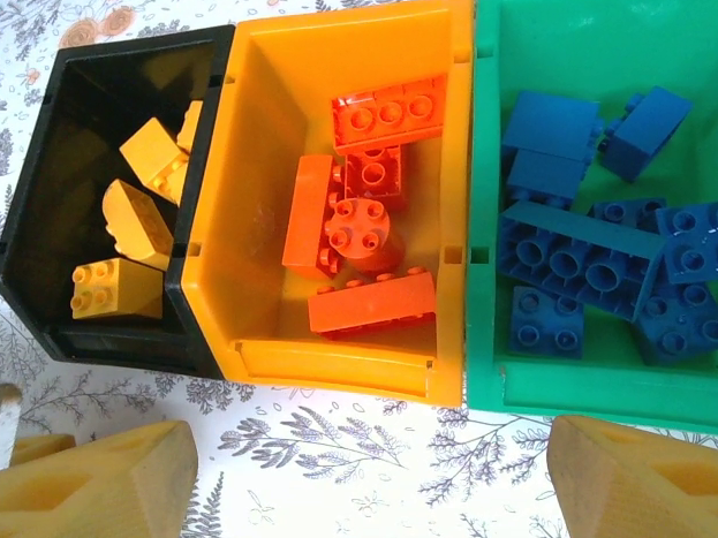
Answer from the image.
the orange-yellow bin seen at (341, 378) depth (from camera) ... 21 centimeters
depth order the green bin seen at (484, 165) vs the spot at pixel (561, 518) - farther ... the spot at pixel (561, 518)
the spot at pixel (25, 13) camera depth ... 42 centimeters
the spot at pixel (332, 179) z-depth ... 24 centimeters
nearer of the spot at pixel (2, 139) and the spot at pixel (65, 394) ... the spot at pixel (65, 394)
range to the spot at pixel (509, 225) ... 20 centimeters
